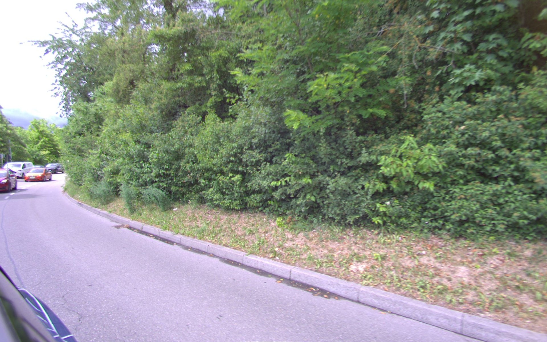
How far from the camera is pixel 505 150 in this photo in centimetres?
345

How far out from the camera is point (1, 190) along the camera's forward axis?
19.5 m

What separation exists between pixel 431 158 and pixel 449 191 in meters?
0.56

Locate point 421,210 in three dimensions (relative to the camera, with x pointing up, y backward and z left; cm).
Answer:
(-56, -411, -220)

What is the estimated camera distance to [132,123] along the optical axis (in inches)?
343

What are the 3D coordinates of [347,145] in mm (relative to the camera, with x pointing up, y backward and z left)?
(378, -4568, -1254)

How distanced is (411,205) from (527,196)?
1.25 metres

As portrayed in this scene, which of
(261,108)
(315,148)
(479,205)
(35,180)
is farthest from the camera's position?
(35,180)

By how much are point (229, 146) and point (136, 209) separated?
4.62 metres

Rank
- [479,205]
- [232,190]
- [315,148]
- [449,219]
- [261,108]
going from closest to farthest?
1. [479,205]
2. [449,219]
3. [315,148]
4. [261,108]
5. [232,190]

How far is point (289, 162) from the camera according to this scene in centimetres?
512

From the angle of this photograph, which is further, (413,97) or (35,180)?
(35,180)

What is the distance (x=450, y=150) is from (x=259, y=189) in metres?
3.29

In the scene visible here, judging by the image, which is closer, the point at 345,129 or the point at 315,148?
the point at 345,129

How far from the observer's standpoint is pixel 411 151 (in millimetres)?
4020

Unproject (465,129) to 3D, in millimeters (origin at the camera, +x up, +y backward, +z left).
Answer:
(497, -3559, -2462)

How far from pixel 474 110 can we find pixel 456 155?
650 millimetres

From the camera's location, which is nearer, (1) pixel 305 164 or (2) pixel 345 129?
(2) pixel 345 129

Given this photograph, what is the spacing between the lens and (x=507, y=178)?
11.8 ft

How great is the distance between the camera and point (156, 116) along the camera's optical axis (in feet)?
26.9

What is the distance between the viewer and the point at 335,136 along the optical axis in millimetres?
4435

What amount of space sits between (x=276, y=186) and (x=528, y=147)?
11.5 feet

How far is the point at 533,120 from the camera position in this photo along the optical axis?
3.29 meters
